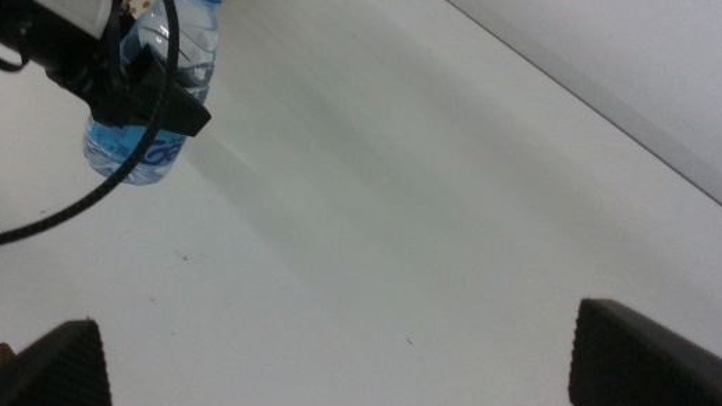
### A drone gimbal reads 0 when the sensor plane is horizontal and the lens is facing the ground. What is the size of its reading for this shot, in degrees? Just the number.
32

